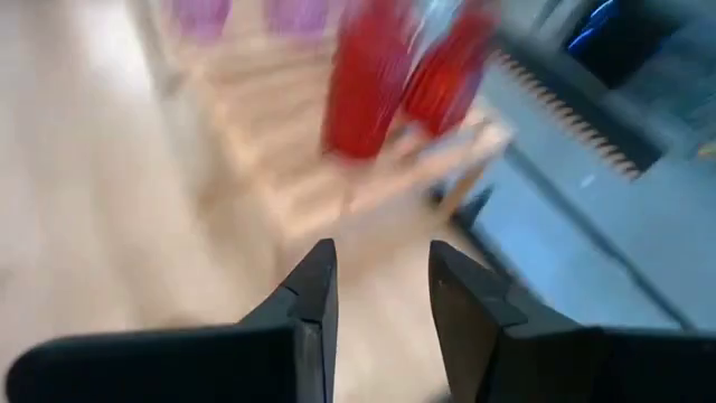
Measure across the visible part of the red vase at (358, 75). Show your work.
Actual span ≈ 4.9 cm
Endpoints: (333, 70), (403, 84)
Apparent span = √((403 − 333)² + (84 − 70)²) = 71 px
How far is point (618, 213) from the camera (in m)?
1.878
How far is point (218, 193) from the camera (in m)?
0.451
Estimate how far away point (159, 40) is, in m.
0.568
